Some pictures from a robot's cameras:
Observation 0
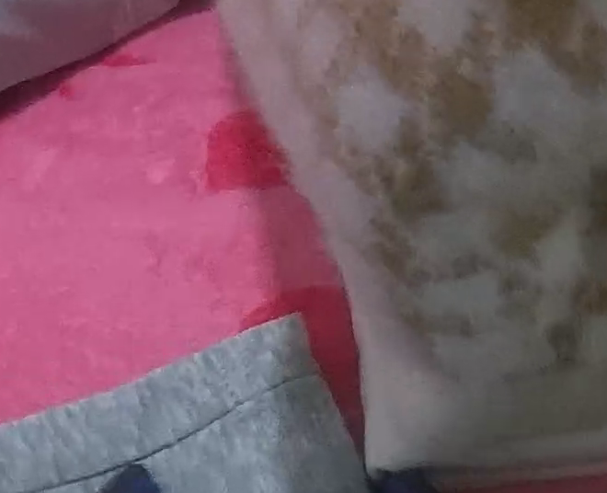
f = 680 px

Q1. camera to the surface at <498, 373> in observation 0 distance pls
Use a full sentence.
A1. The surface at <498, 373> in observation 0 lies at roughly 0.100 m from the camera.

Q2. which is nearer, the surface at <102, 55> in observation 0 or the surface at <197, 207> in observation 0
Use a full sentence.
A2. The nearer to the camera, of the surface at <102, 55> in observation 0 and the surface at <197, 207> in observation 0, is the surface at <197, 207> in observation 0.

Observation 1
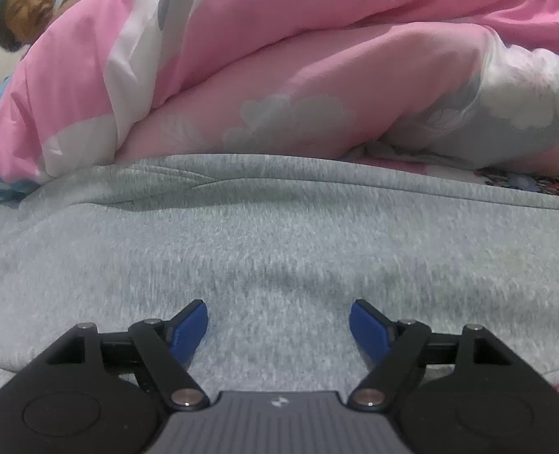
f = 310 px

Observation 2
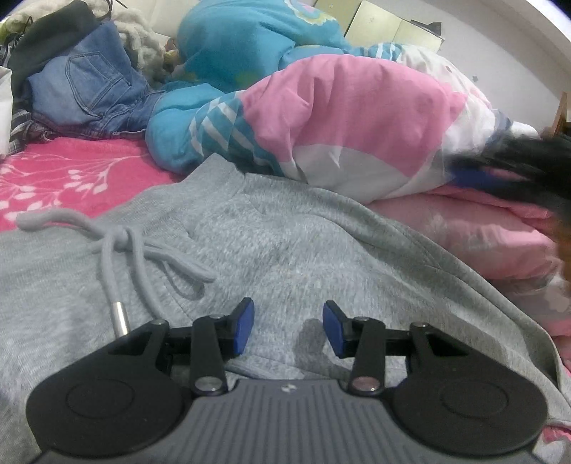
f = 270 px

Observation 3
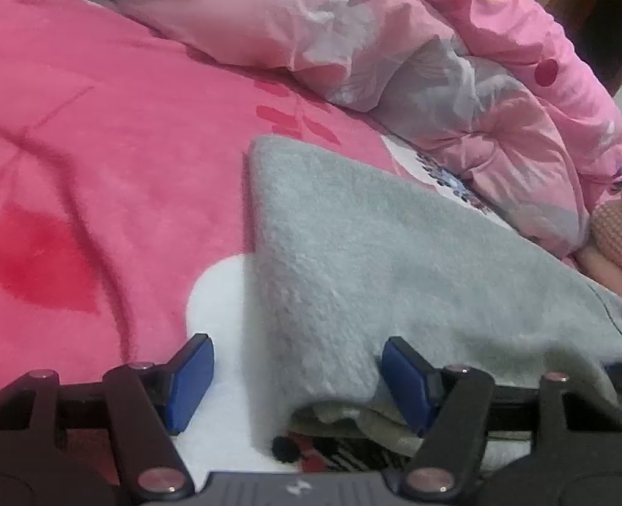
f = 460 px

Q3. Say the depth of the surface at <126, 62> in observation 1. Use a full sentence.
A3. The photo places the surface at <126, 62> in observation 1 at a depth of 0.202 m.

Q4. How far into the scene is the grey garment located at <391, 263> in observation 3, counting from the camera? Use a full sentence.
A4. The camera's distance to the grey garment located at <391, 263> in observation 3 comes out to 0.233 m.

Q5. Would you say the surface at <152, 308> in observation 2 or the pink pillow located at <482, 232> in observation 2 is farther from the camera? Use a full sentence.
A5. Of the pair the surface at <152, 308> in observation 2 and the pink pillow located at <482, 232> in observation 2, the one farther out is the pink pillow located at <482, 232> in observation 2.

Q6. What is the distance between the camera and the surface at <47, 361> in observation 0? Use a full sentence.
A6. The distance from the camera to the surface at <47, 361> in observation 0 is 0.191 m.

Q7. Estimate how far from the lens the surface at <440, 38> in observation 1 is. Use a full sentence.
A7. The depth of the surface at <440, 38> in observation 1 is 0.190 m.

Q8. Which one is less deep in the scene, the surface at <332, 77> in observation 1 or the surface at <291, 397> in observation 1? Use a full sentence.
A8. Comparing how far the surface at <332, 77> in observation 1 and the surface at <291, 397> in observation 1 are from the camera, the nearer is the surface at <291, 397> in observation 1.

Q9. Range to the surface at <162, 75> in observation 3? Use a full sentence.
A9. The surface at <162, 75> in observation 3 sits 0.341 m from the camera.

